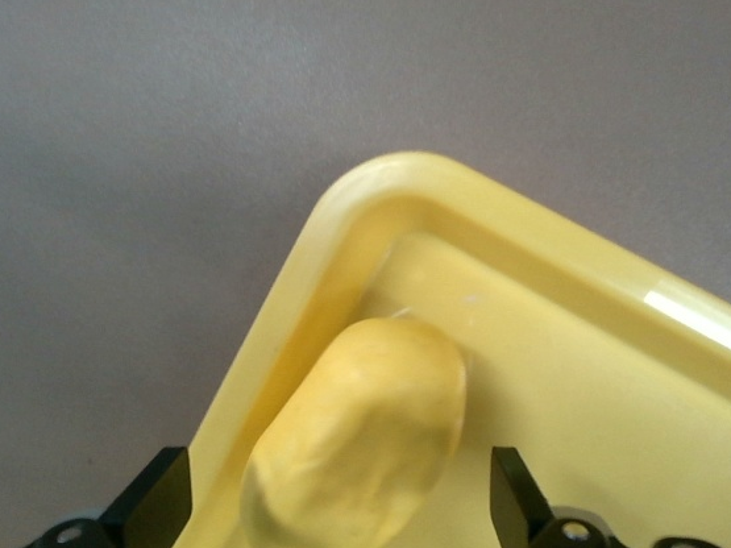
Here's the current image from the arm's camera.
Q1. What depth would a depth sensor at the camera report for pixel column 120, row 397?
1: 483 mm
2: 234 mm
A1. 2

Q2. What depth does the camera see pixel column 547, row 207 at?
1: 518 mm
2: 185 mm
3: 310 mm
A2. 2

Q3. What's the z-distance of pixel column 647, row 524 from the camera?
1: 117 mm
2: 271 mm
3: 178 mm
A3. 3

